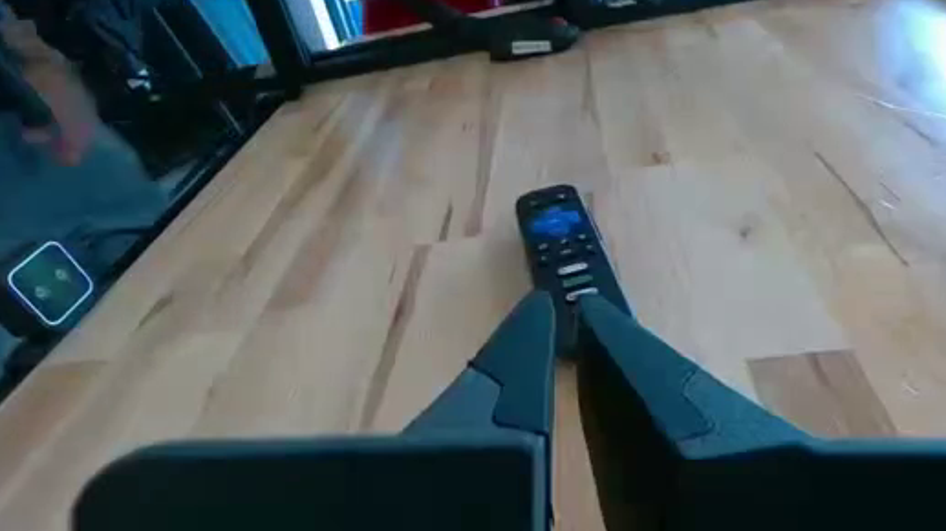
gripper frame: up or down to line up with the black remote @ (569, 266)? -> Down
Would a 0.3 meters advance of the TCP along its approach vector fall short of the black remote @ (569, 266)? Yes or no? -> No
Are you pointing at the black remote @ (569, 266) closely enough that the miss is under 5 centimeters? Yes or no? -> No
